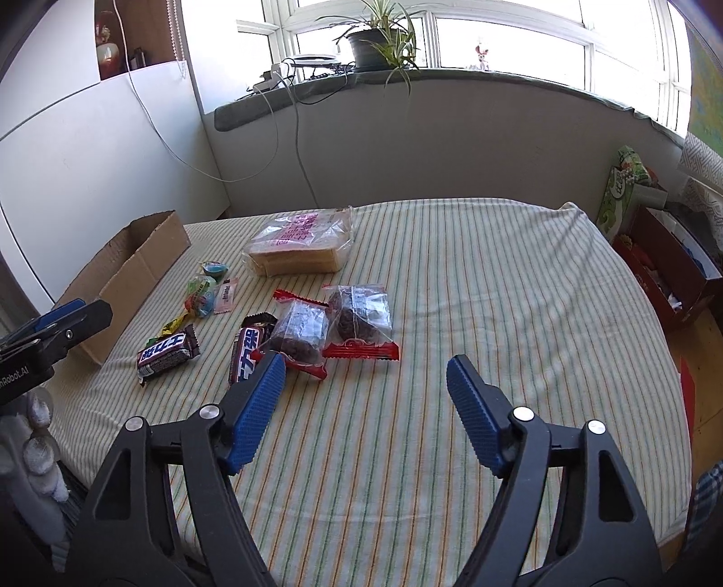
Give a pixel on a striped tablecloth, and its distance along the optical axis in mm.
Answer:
(474, 279), 242 mm

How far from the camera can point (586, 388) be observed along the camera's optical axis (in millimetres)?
143

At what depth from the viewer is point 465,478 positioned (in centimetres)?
12.4

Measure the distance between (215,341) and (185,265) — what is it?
0.573ft

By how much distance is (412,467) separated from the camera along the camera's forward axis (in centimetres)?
13.6

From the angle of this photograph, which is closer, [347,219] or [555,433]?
[555,433]

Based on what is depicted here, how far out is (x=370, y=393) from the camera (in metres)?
0.18

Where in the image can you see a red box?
(669,276)

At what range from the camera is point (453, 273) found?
0.25 m

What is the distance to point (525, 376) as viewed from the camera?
16.4 cm

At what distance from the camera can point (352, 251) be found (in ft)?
0.99

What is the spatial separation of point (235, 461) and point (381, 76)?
686mm

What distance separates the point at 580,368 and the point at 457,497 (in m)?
0.13

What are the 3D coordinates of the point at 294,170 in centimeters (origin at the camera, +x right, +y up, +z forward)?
(-18.5, 30.7, 68.9)

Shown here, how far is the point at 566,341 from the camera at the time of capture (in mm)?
175

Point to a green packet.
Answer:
(626, 185)

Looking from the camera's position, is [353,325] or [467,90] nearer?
[353,325]

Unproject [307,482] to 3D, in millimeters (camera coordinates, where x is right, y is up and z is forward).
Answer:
(-34, -120, 135)

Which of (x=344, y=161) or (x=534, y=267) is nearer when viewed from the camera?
(x=534, y=267)

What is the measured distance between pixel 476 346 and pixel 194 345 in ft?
0.78
